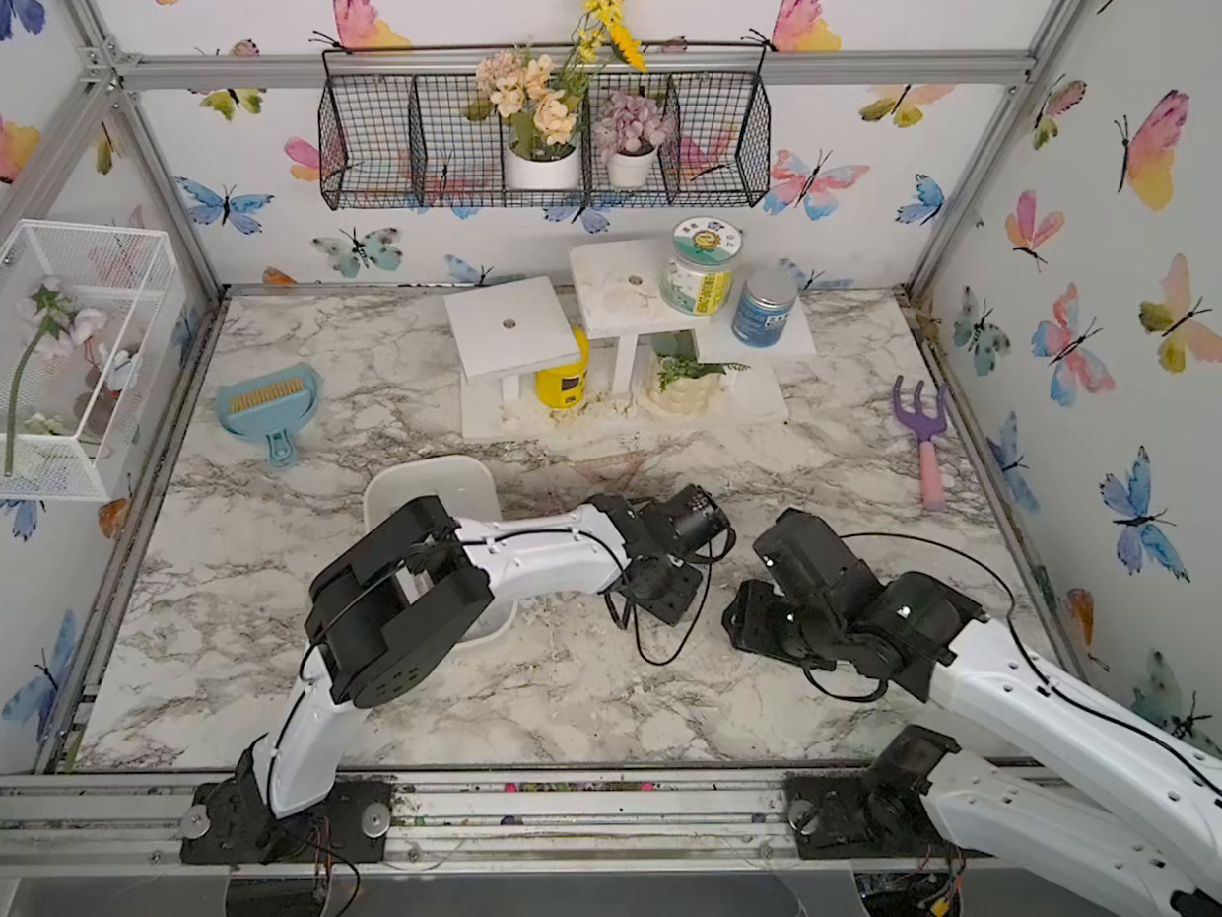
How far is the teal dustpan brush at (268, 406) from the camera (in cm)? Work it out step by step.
Opposite edges: (218, 420), (318, 392)
True size ≈ 14.3 cm
Size in the image = √((318 - 218)² + (420 - 392)²) = 104 px
Focal length ≈ 740 px
Depth = focal length · true size / size in the image = 740 · 14.3 / 104 = 101.8 cm
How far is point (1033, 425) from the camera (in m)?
1.020
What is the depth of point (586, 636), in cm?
87.9
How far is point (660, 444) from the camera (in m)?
1.051
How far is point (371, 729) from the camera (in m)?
0.816
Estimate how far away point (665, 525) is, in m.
0.722
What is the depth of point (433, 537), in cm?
55.1
